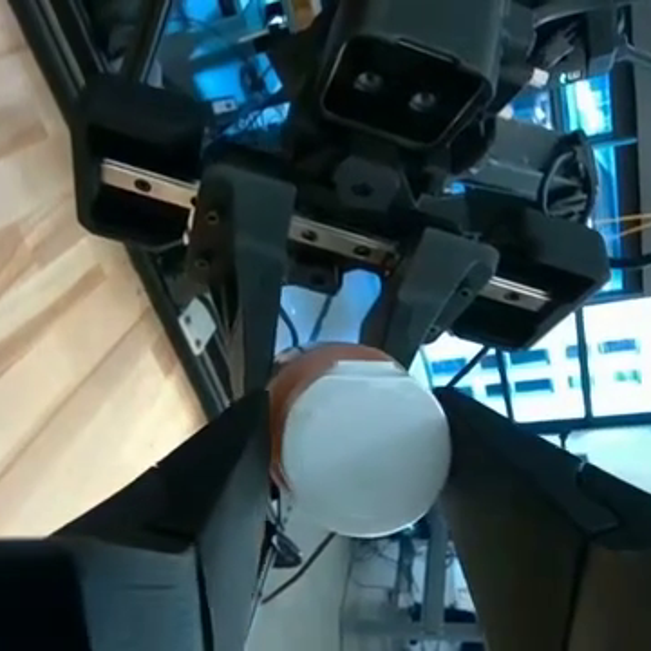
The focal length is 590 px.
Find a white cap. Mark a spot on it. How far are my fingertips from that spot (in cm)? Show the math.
Where the fingertips would meet: at (363, 421), depth: about 10.9 cm
White cap: at (367, 427), depth: about 9.3 cm
Forward = object depth - fingertip depth = 9.3 - 10.9 = -1.6 cm
Right of the fingertips: about -0.1 cm
Down from the fingertips: about -0.2 cm
Straight-line distance = sqrt(forward^2 + right^2 + down^2) = sqrt((-1.6)^2 + (-0.1)^2 + (-0.2)^2) = 1.6 cm
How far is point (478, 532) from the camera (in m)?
0.084
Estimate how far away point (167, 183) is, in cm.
19.9
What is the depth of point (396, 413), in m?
0.093
